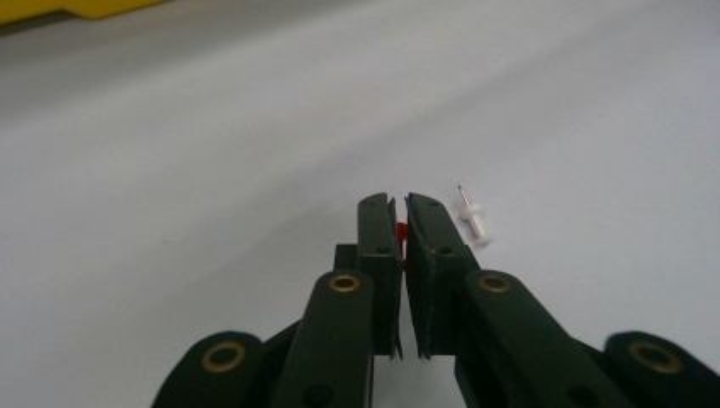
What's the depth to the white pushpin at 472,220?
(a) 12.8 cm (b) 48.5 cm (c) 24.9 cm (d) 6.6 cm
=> a
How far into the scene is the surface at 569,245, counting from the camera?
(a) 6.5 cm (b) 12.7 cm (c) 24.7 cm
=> b
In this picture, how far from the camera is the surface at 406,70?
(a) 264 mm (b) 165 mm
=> b
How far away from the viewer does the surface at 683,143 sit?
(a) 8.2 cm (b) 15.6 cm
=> b
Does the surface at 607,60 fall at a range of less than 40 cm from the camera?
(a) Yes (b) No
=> a
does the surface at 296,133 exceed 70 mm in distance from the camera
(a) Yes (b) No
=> a
